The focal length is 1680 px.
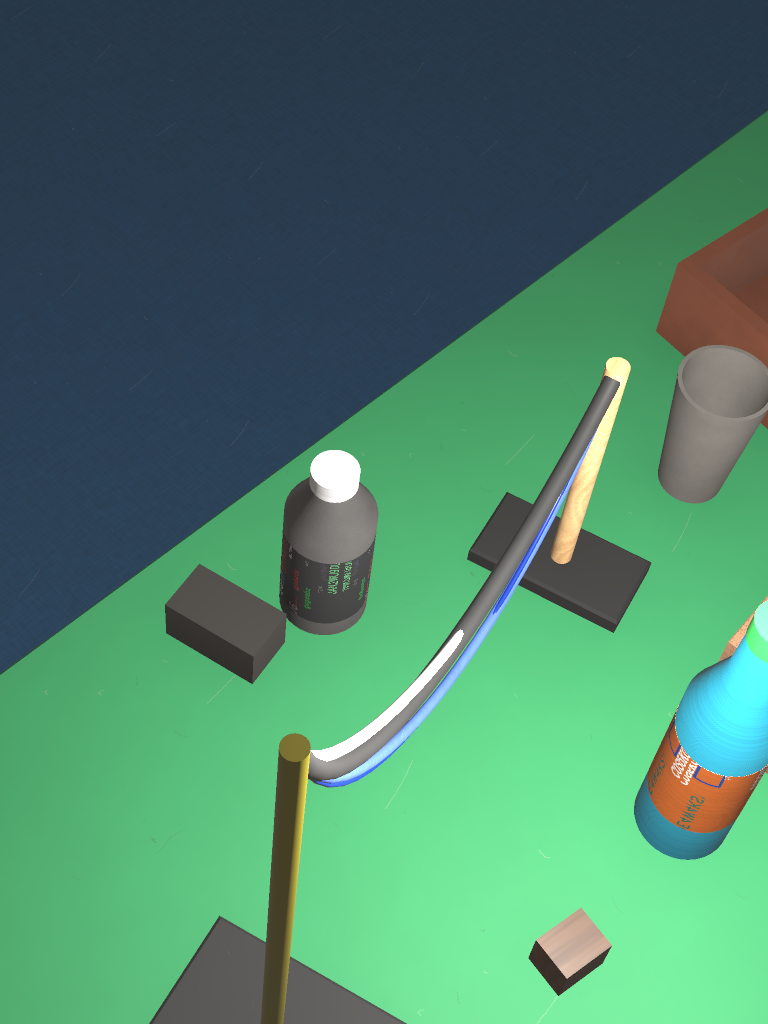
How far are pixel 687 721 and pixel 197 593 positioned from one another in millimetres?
327

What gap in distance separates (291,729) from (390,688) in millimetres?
71

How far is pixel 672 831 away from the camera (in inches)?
39.65

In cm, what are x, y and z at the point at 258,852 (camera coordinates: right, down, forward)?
(-7.6, 20.5, 101.1)

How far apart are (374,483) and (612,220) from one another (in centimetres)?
114.5

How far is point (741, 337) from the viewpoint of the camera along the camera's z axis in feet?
3.955

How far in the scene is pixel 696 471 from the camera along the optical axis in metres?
1.153

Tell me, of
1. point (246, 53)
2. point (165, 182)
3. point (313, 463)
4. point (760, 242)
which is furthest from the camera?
point (246, 53)

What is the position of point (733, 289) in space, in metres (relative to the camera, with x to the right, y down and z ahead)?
(0.271, -0.172, 1.298)

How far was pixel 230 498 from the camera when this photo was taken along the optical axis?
1.909 meters

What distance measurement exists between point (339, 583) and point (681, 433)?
0.859 feet

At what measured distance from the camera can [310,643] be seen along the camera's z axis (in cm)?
109.8

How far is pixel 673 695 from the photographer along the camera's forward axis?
109.8cm

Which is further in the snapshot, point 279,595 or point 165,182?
point 165,182

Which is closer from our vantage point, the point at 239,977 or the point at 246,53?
the point at 239,977

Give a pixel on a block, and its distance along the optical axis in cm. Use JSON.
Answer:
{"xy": [225, 623], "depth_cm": 106.0}

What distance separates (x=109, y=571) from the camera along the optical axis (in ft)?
6.034

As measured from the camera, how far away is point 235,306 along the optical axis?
6.810 ft
